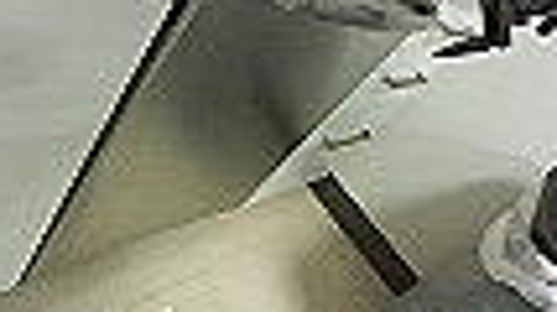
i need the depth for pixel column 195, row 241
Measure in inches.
50.1in

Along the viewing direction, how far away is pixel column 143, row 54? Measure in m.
0.511m

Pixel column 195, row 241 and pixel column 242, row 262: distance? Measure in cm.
15.0cm

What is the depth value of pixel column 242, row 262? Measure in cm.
132.8cm

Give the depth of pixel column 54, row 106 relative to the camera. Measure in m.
0.495m

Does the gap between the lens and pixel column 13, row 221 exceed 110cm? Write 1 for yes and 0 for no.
0

